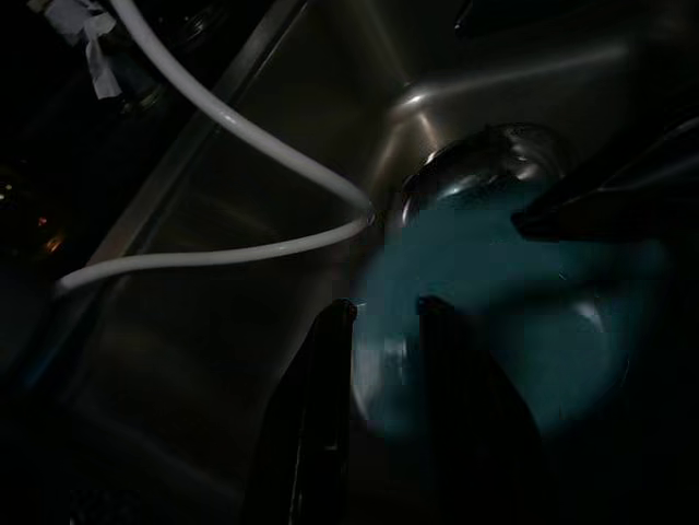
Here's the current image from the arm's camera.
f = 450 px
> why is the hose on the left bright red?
It isn't red, the hose or cable on the left is white.
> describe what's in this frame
A dark view of black gripper fingers over a metal basin that looks like a sink, with a teal rounded item, a shiny metal item behind it and a bent white hose or cable on the left.
> In terms of distance from the camera, does the spot at (105, 152) exceed the spot at (582, 308)?
yes
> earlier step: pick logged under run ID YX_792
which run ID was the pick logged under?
The pick was logged under run ID YX_792.
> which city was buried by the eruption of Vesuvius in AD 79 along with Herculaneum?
Pompeii was buried along with Herculaneum.
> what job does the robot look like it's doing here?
It seems to be handling or washing dishes in a metal sink.
